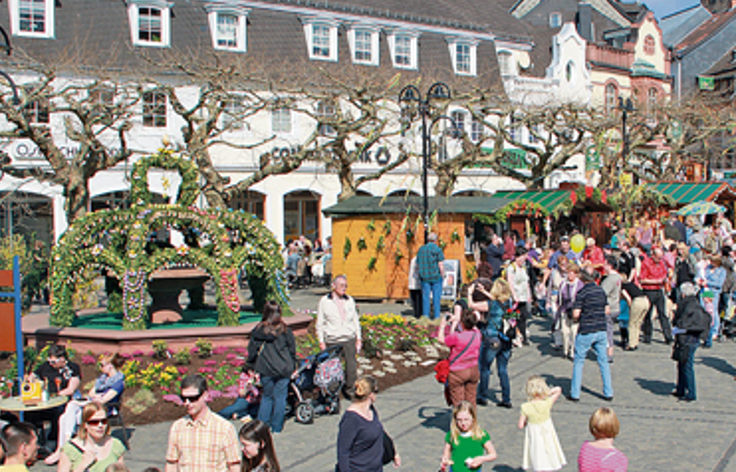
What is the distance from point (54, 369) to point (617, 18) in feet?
199

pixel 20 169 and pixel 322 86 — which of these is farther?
pixel 322 86

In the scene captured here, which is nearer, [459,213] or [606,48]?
[459,213]

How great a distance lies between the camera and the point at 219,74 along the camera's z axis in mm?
28292

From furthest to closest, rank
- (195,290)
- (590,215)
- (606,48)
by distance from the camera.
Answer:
(606,48), (590,215), (195,290)

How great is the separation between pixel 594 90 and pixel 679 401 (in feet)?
154

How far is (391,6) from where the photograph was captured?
42.0 meters

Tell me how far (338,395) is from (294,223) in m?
26.7

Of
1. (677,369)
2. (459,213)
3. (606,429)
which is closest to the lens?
(606,429)

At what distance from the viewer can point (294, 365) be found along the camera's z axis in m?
11.6

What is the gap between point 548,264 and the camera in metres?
19.8

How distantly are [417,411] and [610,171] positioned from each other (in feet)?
83.9

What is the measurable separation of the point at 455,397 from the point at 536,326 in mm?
9045

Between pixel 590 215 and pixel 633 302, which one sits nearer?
pixel 633 302

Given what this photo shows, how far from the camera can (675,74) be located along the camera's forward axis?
6887 centimetres

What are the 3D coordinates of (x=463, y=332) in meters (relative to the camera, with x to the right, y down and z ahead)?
(1.03, 1.04, 10.63)

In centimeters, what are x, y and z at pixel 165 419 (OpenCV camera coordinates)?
(-266, 242, 1314)

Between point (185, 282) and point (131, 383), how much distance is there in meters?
4.21

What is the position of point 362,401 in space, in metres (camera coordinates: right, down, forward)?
(-0.04, 1.26, 7.50)

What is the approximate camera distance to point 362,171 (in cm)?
4007

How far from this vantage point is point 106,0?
113 ft

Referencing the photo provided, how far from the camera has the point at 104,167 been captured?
85.7ft

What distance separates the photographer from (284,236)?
3869cm
